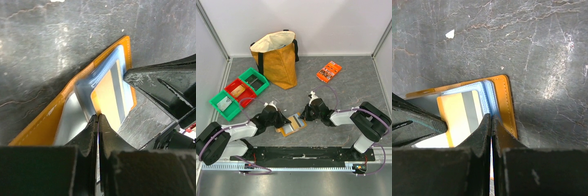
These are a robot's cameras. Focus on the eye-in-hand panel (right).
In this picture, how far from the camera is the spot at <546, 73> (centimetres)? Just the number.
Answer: 11.8
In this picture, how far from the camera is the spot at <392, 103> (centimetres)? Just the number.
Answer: 16.8
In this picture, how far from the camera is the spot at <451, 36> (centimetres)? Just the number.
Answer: 18.1
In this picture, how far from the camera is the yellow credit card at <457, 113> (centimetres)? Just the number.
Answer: 17.3
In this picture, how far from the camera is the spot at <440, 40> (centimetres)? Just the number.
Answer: 19.6
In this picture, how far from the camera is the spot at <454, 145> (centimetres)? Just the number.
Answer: 18.8
